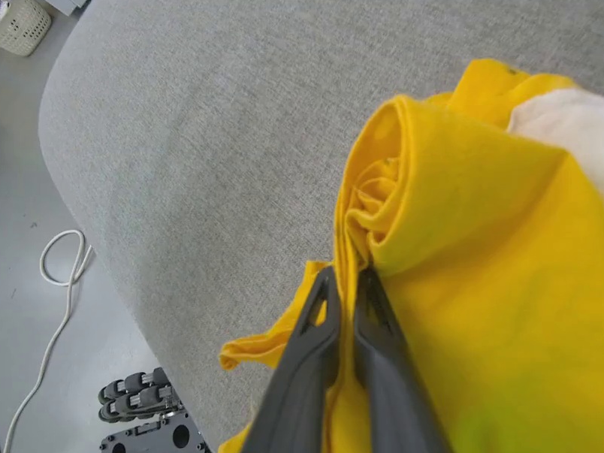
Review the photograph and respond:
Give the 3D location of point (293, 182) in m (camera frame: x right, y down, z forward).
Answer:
(-0.004, -0.019, 0.162)

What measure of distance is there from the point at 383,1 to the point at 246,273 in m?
0.133

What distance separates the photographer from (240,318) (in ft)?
0.541

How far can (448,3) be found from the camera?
141 mm

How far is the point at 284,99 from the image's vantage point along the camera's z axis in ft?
0.575

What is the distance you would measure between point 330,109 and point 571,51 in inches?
3.59

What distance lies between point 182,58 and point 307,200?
133 millimetres

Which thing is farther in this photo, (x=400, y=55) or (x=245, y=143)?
(x=245, y=143)

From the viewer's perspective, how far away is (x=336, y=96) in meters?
0.160

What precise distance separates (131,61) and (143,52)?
0.041ft

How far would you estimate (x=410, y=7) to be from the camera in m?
0.150

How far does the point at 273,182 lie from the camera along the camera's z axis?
0.551ft

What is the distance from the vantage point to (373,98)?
15.0 cm

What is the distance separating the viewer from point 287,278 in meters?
0.154

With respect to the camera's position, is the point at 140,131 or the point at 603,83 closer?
the point at 603,83

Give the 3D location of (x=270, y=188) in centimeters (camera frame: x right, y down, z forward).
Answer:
(-1.4, -1.7, 16.8)

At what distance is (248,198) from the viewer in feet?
0.571

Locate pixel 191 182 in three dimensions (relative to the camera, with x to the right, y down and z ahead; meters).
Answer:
(-0.056, -0.023, 0.198)

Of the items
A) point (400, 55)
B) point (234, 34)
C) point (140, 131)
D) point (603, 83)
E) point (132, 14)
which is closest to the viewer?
point (603, 83)

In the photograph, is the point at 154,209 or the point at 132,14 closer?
the point at 154,209

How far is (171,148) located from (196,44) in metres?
0.064

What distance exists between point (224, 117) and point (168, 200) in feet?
0.174

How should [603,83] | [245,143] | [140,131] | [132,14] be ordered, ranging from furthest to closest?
[132,14] > [140,131] > [245,143] > [603,83]
